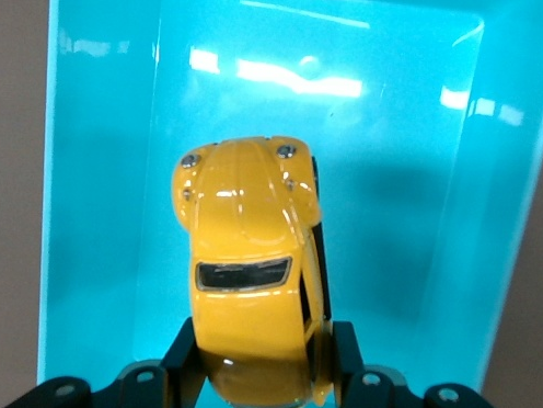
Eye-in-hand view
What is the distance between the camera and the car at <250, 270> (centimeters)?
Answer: 12.7 centimeters.
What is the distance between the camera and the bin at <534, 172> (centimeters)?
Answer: 19.6 centimeters.
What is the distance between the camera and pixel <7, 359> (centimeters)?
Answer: 37.8 centimeters.
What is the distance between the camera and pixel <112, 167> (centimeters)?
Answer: 28.5 centimeters.
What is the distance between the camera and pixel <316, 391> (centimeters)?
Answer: 14.4 centimeters.
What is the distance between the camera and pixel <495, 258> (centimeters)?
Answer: 21.9 centimeters.
